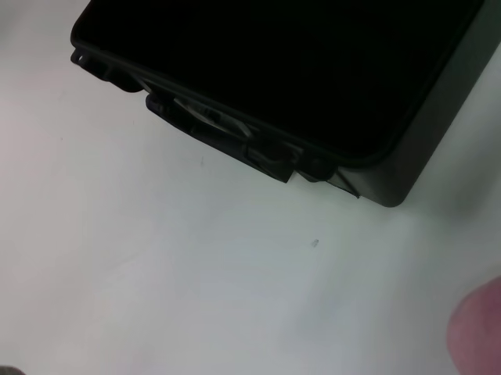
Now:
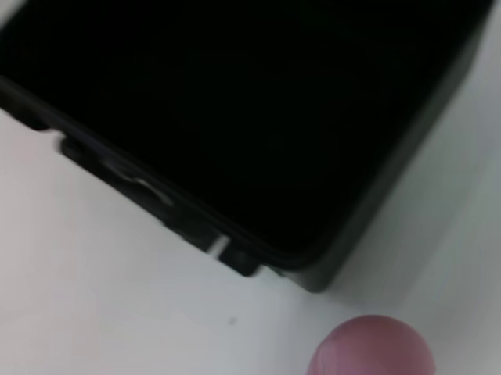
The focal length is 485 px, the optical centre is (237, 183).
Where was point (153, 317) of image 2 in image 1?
[240, 247]
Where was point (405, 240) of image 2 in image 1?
[480, 149]
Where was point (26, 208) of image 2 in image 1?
[118, 167]
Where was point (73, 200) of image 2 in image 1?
[158, 154]
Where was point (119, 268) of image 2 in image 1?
[205, 208]
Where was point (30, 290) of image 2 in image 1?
[130, 236]
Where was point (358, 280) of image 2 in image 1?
[435, 193]
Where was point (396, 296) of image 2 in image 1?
[475, 204]
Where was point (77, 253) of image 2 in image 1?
[167, 200]
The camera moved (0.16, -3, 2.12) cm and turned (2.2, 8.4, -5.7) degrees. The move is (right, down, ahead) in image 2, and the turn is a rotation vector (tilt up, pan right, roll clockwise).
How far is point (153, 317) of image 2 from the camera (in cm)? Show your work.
Same point in image 1: (240, 247)
Lens distortion: small
Without the rotation = (240, 247) rotated by (-2.2, -8.4, 5.7) degrees = (161, 263)
Shift in y = 263 − 317 = -54 px
Pixels from centre = 263 − 183 = 80 px
Depth = (focal length × move down − pixels from centre × move ahead) / shift = (485 × (-3) − 80 × 2.12) / (-54) = (-1455 − 169.6) / (-54) = -1624.6 / (-54) = 30.1 cm
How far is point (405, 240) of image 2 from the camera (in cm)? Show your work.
Same point in image 1: (480, 149)
Lens distortion: small
Without the rotation = (480, 149) rotated by (-2.2, -8.4, 5.7) degrees = (398, 189)
Shift in y = 189 − 240 = -51 px
Pixels from centre = 189 − 183 = 6 px
Depth = (focal length × move down − pixels from centre × move ahead) / shift = (485 × (-3) − 6 × 2.12) / (-51) = (-1455 − 12.72) / (-51) = -1467.72 / (-51) = 28.8 cm
